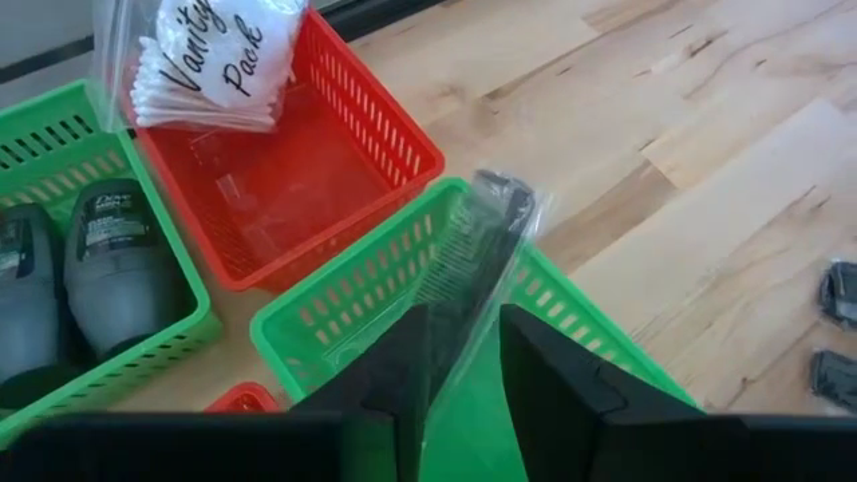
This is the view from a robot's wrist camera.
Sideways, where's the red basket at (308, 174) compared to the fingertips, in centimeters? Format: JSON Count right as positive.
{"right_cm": -8.6}

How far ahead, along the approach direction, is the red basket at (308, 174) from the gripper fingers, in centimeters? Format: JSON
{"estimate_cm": 16.7}

